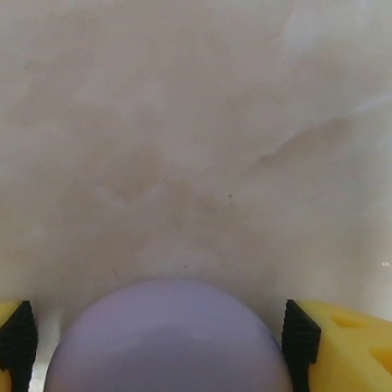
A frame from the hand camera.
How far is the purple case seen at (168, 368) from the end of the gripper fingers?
about 1.7 centimetres
